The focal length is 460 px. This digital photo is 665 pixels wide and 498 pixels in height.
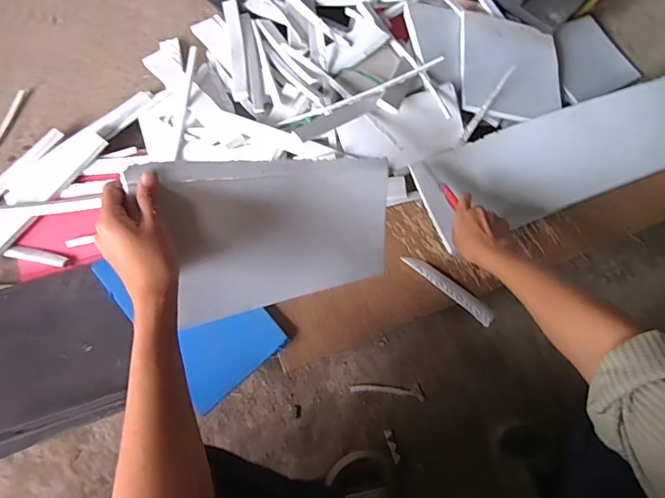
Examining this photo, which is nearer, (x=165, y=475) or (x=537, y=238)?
(x=165, y=475)

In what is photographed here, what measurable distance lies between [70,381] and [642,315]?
890mm

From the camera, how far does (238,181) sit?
1.540 ft

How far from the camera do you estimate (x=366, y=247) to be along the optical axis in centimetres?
56.0

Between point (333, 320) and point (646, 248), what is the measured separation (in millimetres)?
542

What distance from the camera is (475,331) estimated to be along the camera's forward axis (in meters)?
0.72

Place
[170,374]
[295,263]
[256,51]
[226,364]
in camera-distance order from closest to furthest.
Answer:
1. [170,374]
2. [295,263]
3. [226,364]
4. [256,51]

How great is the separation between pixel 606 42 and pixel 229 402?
93.3cm

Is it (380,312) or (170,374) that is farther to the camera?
(380,312)

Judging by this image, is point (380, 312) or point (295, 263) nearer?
point (295, 263)

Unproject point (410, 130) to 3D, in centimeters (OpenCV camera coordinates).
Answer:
(12.3, -18.4, 70.2)

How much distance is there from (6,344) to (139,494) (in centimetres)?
48.8

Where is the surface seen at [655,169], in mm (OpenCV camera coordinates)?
(514, -127, 688)

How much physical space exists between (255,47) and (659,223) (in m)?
0.75

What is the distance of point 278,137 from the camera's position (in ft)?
2.36

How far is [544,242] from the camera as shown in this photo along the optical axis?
671mm

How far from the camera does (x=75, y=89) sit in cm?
88.8

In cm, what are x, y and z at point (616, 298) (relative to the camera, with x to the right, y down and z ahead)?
(47.7, 8.3, 72.8)

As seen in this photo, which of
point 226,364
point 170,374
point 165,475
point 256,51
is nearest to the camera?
point 165,475

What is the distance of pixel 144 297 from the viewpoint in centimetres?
37.9

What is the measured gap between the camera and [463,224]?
22.87 inches

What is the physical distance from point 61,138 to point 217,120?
0.30 metres

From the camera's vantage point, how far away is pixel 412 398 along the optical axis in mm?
689
